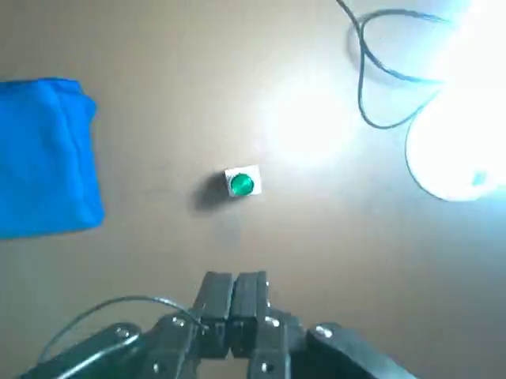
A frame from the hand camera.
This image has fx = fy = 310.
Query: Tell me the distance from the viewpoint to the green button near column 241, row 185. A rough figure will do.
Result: Somewhere near 0.30 m.
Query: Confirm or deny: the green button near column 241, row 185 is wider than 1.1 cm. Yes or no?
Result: yes
